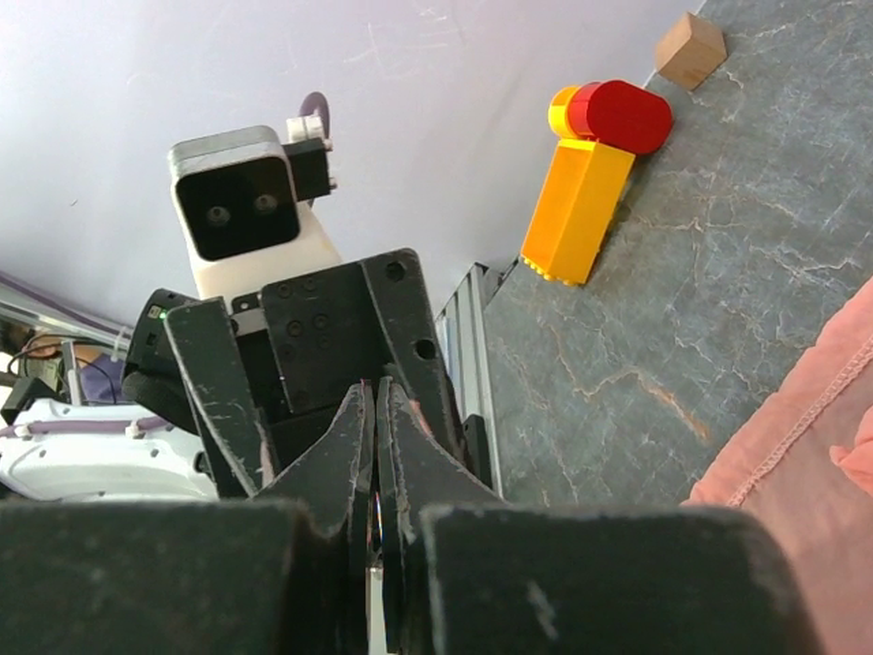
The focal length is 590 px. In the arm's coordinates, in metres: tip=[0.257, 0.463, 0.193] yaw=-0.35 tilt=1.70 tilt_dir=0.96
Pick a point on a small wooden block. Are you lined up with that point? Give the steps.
Small wooden block: pixel (689, 51)
Spot straight below the gripper: (866, 584)
Error right in the picture ≈ 0.120 m (measured parallel to the ground, though from here the point appears left of the landing spot)
Error up in the picture ≈ 0.292 m
Picture right, in the arm's axes = (cos(yaw), sin(yaw)) = (cos(-0.35), sin(-0.35)) = (0.939, -0.343)
Picture up, in the arm's axes = (-sin(yaw), cos(yaw)) = (0.343, 0.939)
Move = error right × picture right + error up × picture up = 0.120 × (0.939, -0.343) + 0.292 × (0.343, 0.939) = (0.213, 0.233) m
Goal = tip + move = (0.257, 0.463) + (0.213, 0.233) = (0.470, 0.696) m
Length of the move = √(0.213² + 0.233²) = 0.316 m
Lined up (within 0.02 m)? 0.316 ≥ 0.02, so no
